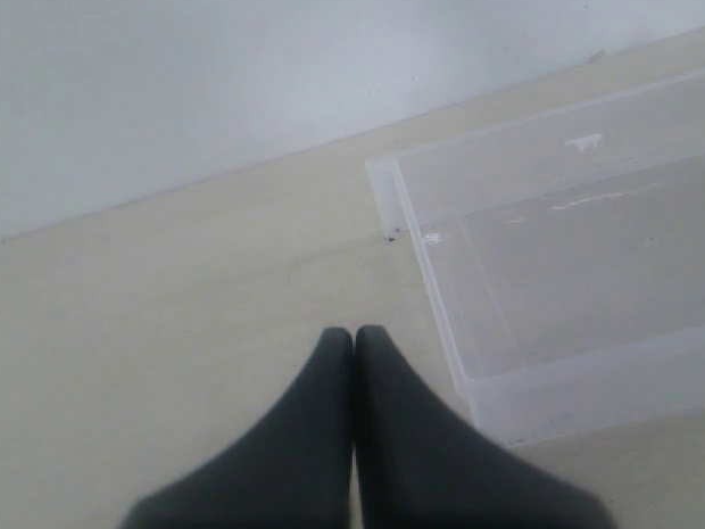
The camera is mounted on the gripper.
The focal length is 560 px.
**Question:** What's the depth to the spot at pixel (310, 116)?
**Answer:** Approximately 639 mm.

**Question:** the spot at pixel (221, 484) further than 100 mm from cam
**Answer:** No.

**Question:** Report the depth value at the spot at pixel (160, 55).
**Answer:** Approximately 584 mm.

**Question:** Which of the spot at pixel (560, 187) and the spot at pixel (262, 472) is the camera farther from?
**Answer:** The spot at pixel (560, 187).

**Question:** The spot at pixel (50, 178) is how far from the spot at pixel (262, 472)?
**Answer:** Approximately 673 mm.

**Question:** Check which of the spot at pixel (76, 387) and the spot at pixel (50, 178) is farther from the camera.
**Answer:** The spot at pixel (50, 178).

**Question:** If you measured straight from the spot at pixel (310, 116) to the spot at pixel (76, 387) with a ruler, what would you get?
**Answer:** Approximately 371 mm.

